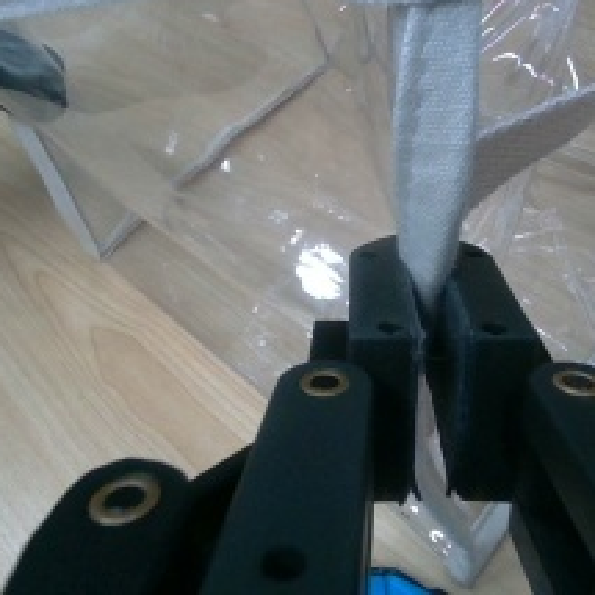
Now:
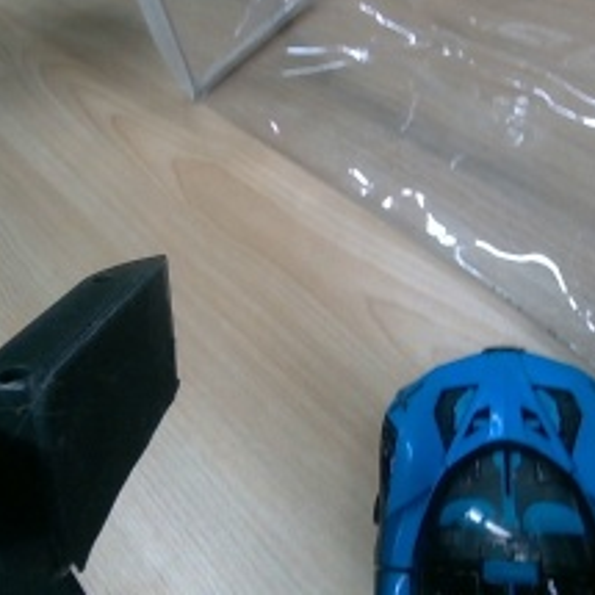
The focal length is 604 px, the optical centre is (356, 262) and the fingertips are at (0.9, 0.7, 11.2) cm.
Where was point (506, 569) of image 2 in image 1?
out of view
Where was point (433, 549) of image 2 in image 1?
out of view
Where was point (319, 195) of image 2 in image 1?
[218, 373]
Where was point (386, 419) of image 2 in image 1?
out of view
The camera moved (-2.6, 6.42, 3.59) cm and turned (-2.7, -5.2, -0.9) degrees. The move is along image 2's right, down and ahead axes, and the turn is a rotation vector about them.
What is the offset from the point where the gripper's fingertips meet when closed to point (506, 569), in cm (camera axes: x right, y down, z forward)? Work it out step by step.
Match in image 1: out of view, so can't triangulate
Depth by eye ≈ 13.3 cm
Right of the camera = (x - centre x) × depth / focal length = (506 - 356) × 13.3 / 604 = 3.3 cm
Down from the camera = (y - centre y) × depth / focal length = (569 - 262) × 13.3 / 604 = 6.8 cm
Offset = (right, down, depth) - fingertips = (3.3, 6.8, 13.3) - (0.9, 0.7, 11.2) = (2.4, 6.1, 2.1) cm
Between the fingers? no
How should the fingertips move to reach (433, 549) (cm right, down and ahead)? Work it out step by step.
Match in image 1: out of view, so can't triangulate
Depth by eye ≈ 14.3 cm
Right of the camera = (x - centre x) × depth / focal length = (433 - 356) × 14.3 / 604 = 1.8 cm
Down from the camera = (y - centre y) × depth / focal length = (549 - 262) × 14.3 / 604 = 6.8 cm
Offset = (right, down, depth) - fingertips = (1.8, 6.8, 14.3) - (0.9, 0.7, 11.2) = (0.9, 6.1, 3.1) cm
Between the fingers? no
